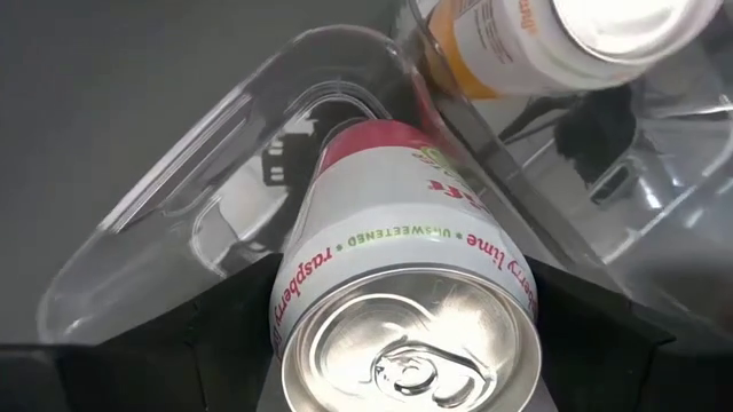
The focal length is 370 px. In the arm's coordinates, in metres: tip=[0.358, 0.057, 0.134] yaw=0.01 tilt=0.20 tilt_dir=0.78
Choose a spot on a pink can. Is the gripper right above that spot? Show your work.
Pink can: at (408, 309)
Spot straight below the gripper: (404, 274)
Gap right in the image ≈ -0.005 m
Gap up in the image ≈ 0.003 m
Image right, in the arm's axes = (cos(yaw), sin(yaw)) = (cos(0.01), sin(0.01)) = (1.000, 0.010)
Image up, in the arm's axes = (-sin(yaw), cos(yaw)) = (-0.010, 1.000)
Move = gap right * image right + gap up * image up = -0.005 * (1.000, 0.010) + 0.003 * (-0.010, 1.000) = (-0.005, 0.003) m
New position = tip + move = (0.358, 0.057) + (-0.005, 0.003) = (0.353, 0.060) m
Distance to move = sqrt((-0.005)^2 + 0.003^2) = 0.006 m
Lined up (within 0.02 m)? 0.006 < 0.02, so yes
